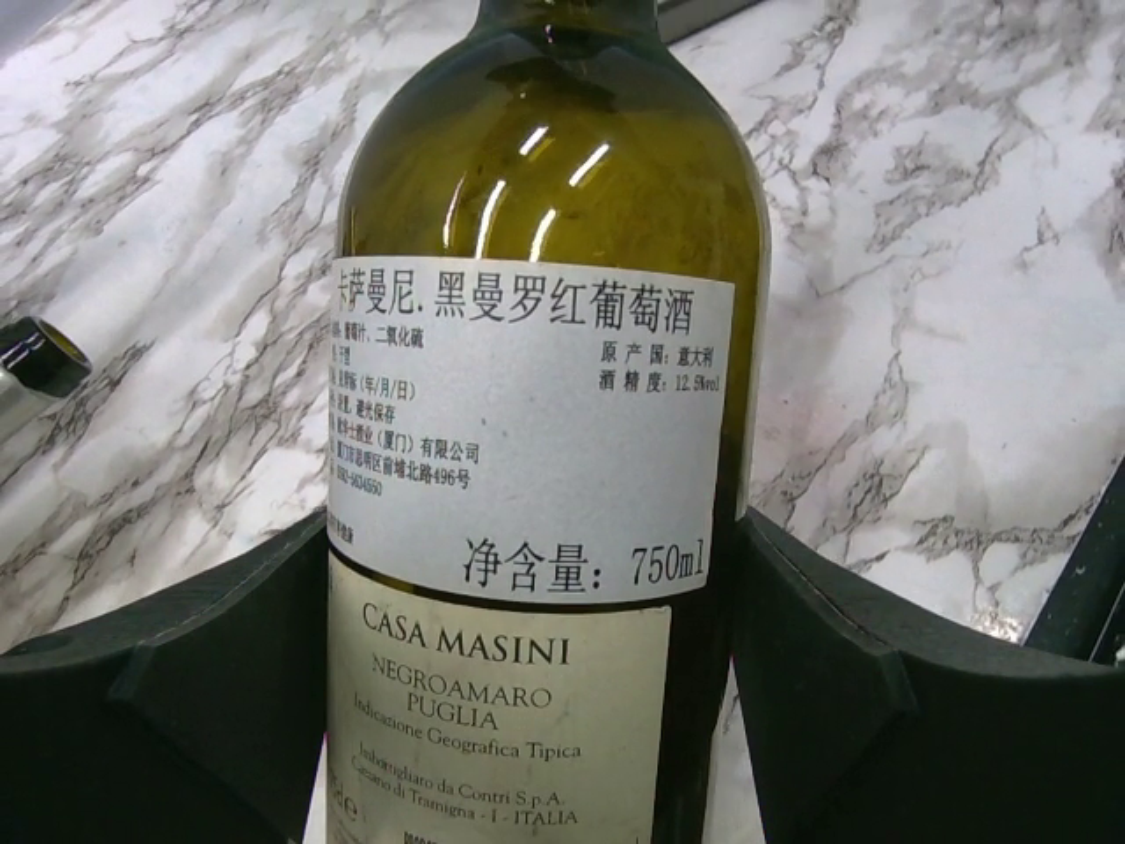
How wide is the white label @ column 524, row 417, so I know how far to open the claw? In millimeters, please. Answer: 59
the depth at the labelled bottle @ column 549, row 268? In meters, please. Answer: 0.087
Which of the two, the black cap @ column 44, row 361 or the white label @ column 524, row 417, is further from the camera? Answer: black cap
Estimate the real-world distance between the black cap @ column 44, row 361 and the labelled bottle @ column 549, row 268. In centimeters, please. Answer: 22.4
